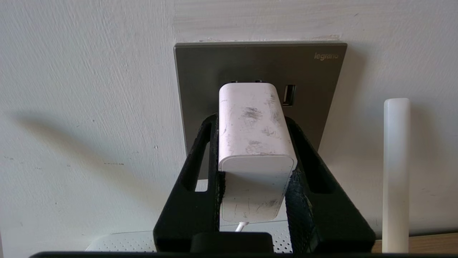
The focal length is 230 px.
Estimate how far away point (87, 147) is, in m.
0.148
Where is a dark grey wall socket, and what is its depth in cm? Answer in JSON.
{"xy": [296, 65], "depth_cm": 12.3}
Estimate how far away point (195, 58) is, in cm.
11.6
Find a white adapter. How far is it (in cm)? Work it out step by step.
Pixel: (258, 160)
Endpoints: (218, 152), (294, 152)
Size in the image = 294 - 218 = 76 px
Physical size ≈ 2.9 cm
Distance from the camera = focal length × physical size / size in the image = 230 × 2.9 / 76 = 8.8 cm
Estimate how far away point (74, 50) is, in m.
0.117
